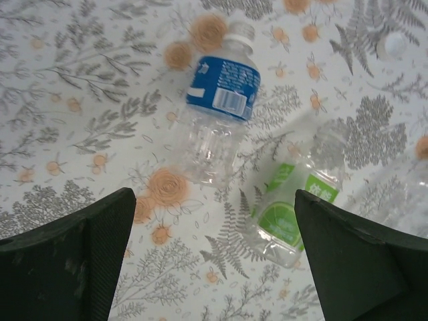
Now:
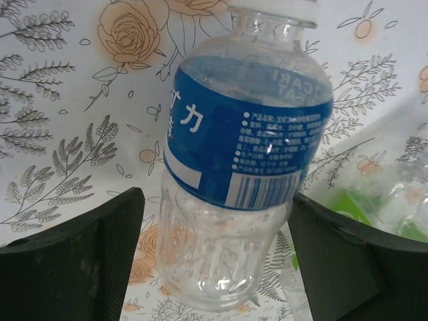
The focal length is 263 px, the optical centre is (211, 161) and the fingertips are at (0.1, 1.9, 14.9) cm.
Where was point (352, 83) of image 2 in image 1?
[278, 97]
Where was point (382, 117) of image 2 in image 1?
[296, 119]
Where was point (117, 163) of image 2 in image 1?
[153, 117]
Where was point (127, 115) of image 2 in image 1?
[167, 91]
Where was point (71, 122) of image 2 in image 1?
[138, 89]
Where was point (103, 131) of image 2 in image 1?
[152, 97]
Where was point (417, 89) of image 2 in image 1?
[311, 106]
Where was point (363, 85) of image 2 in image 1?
[283, 99]
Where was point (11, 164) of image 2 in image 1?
[99, 107]
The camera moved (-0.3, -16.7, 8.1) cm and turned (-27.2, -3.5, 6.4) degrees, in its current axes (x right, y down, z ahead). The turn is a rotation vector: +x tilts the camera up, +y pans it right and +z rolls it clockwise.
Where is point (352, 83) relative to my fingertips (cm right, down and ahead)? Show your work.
In image 1: (278, 97)
Lens distortion: small
Corrected for the turn = (278, 97) rotated by (27.2, 3.5, -6.4) degrees = (300, -82)
Disparity in y = -82 - 83 = -165 px
Pixels from centre = -82 - 161 = -243 px
Depth = (focal length * move down - pixels from centre * move ahead) / disparity = (263 * (-16.7) - (-243) * 8.1) / (-165) = (-4392.1 - (-1968.3)) / (-165) = -2423.8 / (-165) = 14.7 cm
Right of the camera = (x - centre x) * depth / focal length = (352 - 211) * 14.7 / 263 = 7.9 cm
Down from the camera = (y - centre y) * depth / focal length = (83 - 161) * 14.7 / 263 = -4.4 cm
Offset = (right, down, depth) - fingertips = (7.9, -4.4, 14.7) - (0.1, 1.9, 14.9) = (7.8, -6.3, -0.2) cm
Between the fingers? no
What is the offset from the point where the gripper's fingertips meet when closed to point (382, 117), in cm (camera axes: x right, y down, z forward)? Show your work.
In image 1: (296, 119)
Lens distortion: small
Corrected for the turn = (296, 119) rotated by (27.2, 3.5, -6.4) degrees = (322, -49)
Disparity in y = -49 - 117 = -166 px
Pixels from centre = -49 - 161 = -210 px
Depth = (focal length * move down - pixels from centre * move ahead) / disparity = (263 * (-16.7) - (-210) * 8.1) / (-166) = (-4392.1 - (-1701)) / (-166) = -2691.1 / (-166) = 16.2 cm
Right of the camera ~ 10.7 cm
Down from the camera ~ -2.7 cm
Offset = (right, down, depth) - fingertips = (10.7, -2.7, 16.2) - (0.1, 1.9, 14.9) = (10.6, -4.6, 1.3) cm
Between the fingers? no
